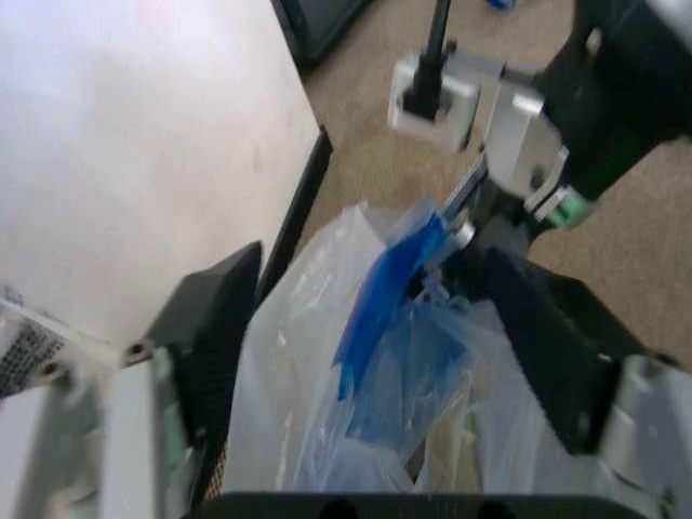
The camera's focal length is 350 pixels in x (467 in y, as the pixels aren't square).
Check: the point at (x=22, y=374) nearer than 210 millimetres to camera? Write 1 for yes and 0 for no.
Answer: 0
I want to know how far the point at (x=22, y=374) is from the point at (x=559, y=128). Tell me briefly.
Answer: Best guess: 453 millimetres.
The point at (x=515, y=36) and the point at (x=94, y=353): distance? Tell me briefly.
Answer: Roughly 829 millimetres.
